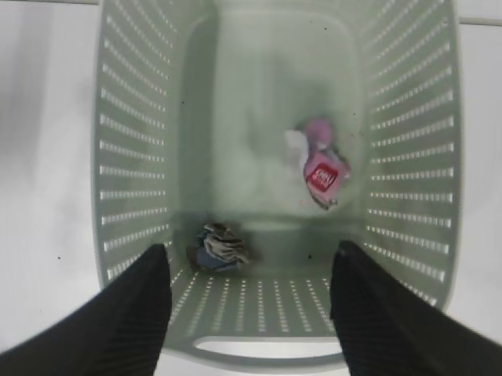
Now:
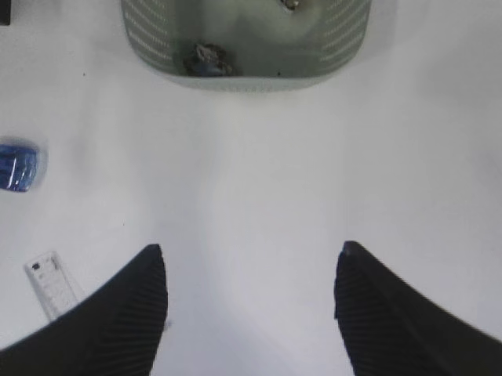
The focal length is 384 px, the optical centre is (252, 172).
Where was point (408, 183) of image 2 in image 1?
out of view
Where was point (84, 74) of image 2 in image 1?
[59, 258]
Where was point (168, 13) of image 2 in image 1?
[168, 185]
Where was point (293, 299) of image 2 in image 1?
out of view
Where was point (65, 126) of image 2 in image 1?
[32, 326]
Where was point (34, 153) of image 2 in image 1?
out of view
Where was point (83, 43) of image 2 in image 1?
[60, 218]
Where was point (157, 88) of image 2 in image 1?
hidden
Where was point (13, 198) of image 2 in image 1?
out of view
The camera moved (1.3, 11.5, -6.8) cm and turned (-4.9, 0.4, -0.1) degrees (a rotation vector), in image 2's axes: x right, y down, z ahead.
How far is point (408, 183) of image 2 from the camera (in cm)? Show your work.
Match in image 1: out of view, so can't triangulate
Depth ≈ 32.8 cm
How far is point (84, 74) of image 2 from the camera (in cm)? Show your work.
Match in image 1: (59, 258)
Lens distortion: small
With the camera's turn undone = (59, 258) rotated by (4.9, -0.4, 0.1) degrees = (58, 224)
Parallax in y = 224 − 74 = 150 px
Pixels from centre = 224 − 172 = 52 px
Depth = (focal length × move down − pixels from centre × move ahead) ÷ parallax = (384 × 11.5 − 52 × (-6.8)) ÷ 150 = (4416 − (-353.6)) ÷ 150 = 4769.6 ÷ 150 = 31.8 cm
